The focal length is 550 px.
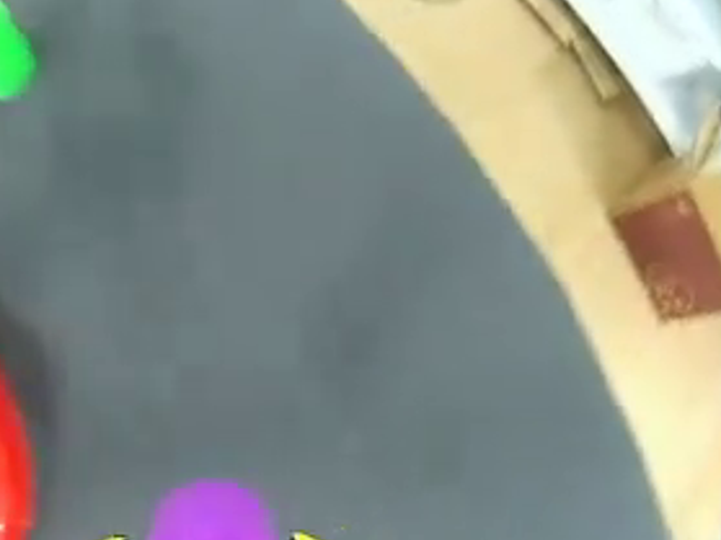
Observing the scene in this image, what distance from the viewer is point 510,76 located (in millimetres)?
1220

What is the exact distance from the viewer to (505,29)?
49.18 inches

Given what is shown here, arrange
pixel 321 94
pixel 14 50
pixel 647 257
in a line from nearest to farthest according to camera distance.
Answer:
1. pixel 14 50
2. pixel 321 94
3. pixel 647 257

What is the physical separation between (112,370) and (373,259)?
0.117m

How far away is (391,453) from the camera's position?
0.223 m

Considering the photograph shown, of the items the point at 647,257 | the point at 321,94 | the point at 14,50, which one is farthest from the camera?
the point at 647,257

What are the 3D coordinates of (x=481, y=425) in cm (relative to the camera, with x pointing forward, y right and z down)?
(23.7, 5.7, 6.7)

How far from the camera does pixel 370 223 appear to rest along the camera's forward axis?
23.6 cm

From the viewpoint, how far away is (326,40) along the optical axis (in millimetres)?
246

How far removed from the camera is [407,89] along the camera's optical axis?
253 mm

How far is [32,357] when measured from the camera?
0.187 metres

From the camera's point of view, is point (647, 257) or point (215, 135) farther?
point (647, 257)

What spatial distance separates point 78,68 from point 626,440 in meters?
0.326

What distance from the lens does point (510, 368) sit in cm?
24.5

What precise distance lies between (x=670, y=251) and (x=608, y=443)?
3.358 ft

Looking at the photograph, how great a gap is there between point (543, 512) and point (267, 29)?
10.39 inches

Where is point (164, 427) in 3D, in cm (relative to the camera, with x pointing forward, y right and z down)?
(19.8, -7.6, 6.2)

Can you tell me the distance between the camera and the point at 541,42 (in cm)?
128.0

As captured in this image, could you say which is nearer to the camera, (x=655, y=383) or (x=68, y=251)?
(x=68, y=251)

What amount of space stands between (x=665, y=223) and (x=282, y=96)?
109.3 centimetres

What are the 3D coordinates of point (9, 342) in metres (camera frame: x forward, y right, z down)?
(0.185, -0.139, 0.026)

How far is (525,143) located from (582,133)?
0.200 m

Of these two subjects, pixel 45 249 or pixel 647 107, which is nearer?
pixel 45 249
